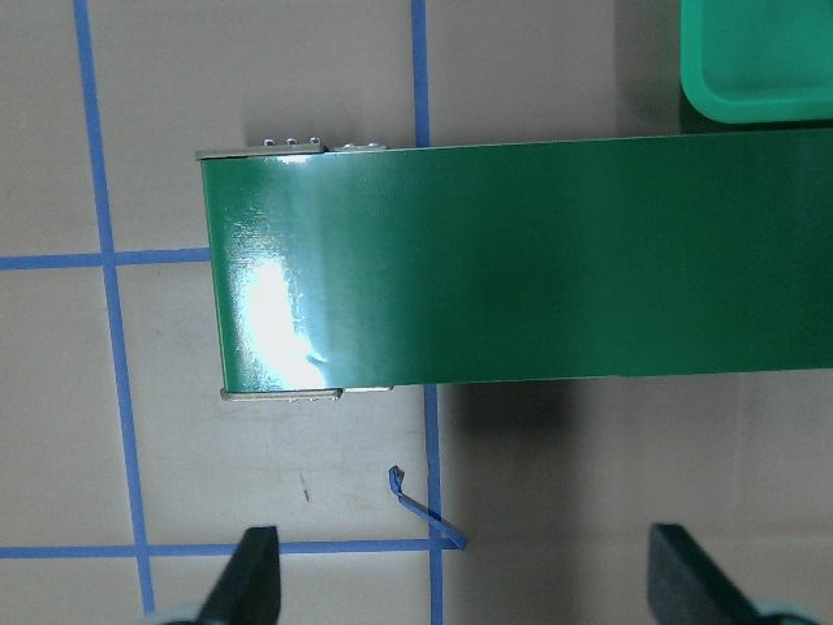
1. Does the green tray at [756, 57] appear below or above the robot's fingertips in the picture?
Above.
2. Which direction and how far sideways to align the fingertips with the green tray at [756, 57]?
Right by 226 mm.
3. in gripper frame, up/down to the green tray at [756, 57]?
Up by 210 mm.
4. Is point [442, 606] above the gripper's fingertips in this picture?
No.
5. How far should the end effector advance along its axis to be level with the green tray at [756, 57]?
About 285 mm.
